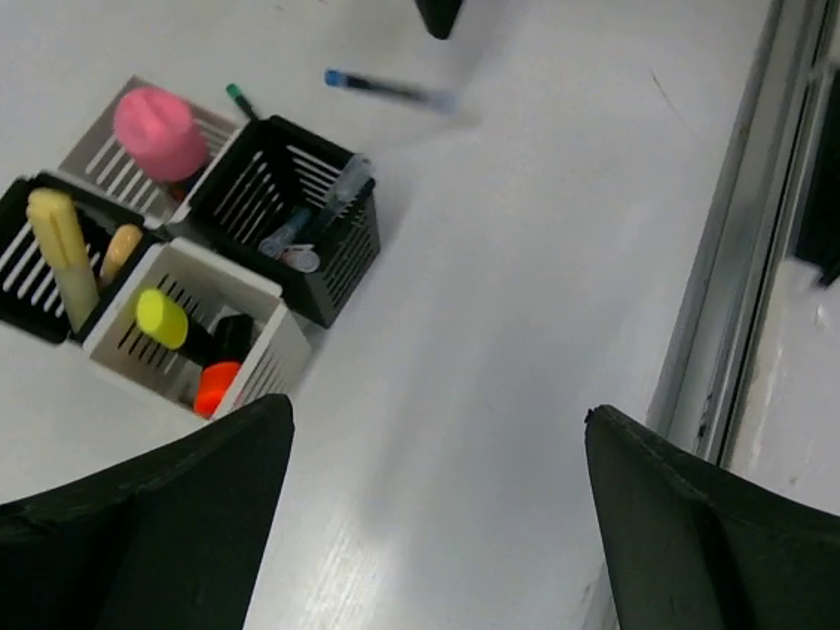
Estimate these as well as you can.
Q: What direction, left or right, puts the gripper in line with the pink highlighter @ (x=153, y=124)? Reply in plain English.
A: The lateral correction needed for the pink highlighter @ (x=153, y=124) is to the left.
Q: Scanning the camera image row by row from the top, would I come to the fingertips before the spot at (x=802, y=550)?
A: Yes.
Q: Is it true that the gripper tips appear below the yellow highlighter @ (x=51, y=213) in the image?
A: Yes.
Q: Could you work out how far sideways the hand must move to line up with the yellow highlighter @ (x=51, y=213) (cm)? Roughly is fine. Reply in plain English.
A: The left-right offset of the yellow highlighter @ (x=51, y=213) with respect to the end effector is 23 cm to the left.
